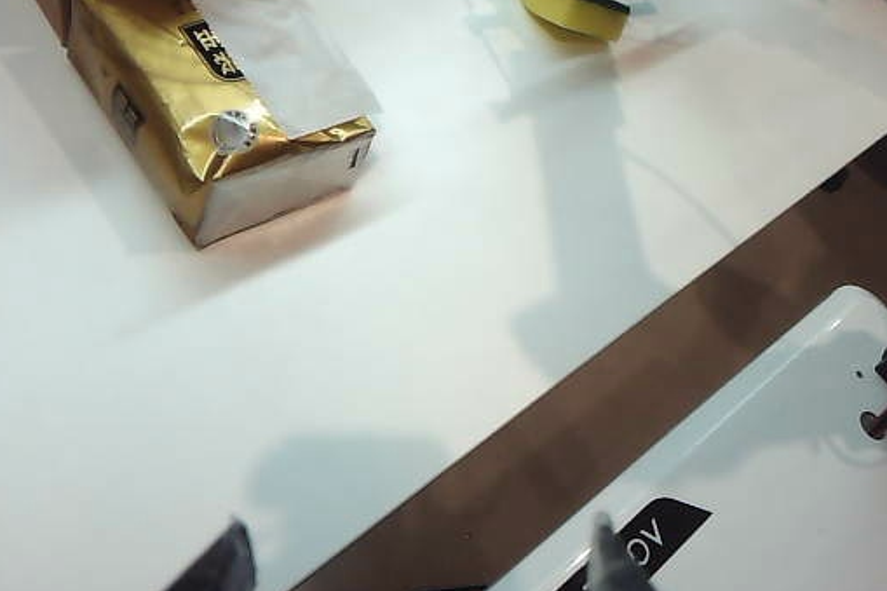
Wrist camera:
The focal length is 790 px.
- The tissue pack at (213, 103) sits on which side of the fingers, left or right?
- Left for the tissue pack at (213, 103).
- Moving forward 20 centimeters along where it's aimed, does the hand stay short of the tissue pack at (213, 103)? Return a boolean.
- True
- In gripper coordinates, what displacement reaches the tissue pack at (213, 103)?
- It's 13.2 centimeters to the left, 5.1 centimeters down and 30.4 centimeters forward.
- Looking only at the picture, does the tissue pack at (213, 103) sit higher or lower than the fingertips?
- The tissue pack at (213, 103) is higher in the picture.
